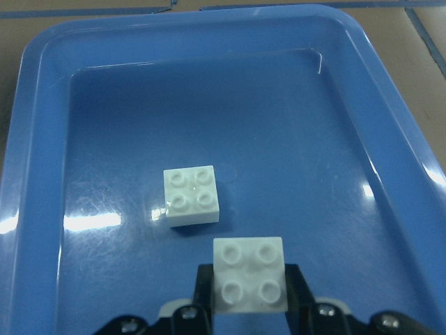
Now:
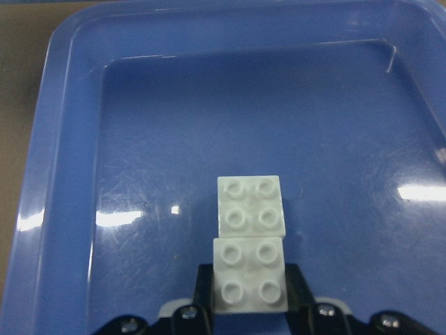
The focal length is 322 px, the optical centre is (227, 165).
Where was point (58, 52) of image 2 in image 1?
[30, 65]
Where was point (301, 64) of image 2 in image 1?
[241, 70]
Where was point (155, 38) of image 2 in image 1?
[115, 50]
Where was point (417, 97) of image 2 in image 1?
[336, 96]
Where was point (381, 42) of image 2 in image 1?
[309, 50]
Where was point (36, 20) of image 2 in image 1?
[10, 34]
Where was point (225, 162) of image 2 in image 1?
[174, 154]
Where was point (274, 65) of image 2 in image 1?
[219, 71]
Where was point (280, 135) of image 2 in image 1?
[221, 130]
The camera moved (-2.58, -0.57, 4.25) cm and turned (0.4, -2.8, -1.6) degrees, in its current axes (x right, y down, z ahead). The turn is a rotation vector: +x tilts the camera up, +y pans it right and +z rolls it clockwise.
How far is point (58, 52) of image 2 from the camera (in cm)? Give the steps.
Match in image 1: (30, 65)
Lens distortion: small
Without the rotation = (30, 65) rotated by (-0.4, 2.8, 1.6) degrees = (54, 65)
Disparity in y = 65 - 52 = 13 px
Pixels from centre = 65 - 165 = -100 px
Depth = (focal length × move down - pixels from centre × move ahead) / disparity = (322 × (-0.57) - (-100) × 4.25) / 13 = (-183.54 - (-425)) / 13 = 241.46 / 13 = 18.6 cm
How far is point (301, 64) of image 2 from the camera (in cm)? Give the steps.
Match in image 1: (241, 70)
Lens distortion: small
Without the rotation = (241, 70) rotated by (-0.4, 2.8, 1.6) degrees = (259, 73)
Disparity in x = 259 - 301 = -42 px
Pixels from centre = 259 - 227 = 32 px
Depth = (focal length × move right - pixels from centre × move ahead) / disparity = (322 × (-2.58) - 32 × 4.25) / (-42) = (-830.76 - 136) / (-42) = -966.76 / (-42) = 23.0 cm
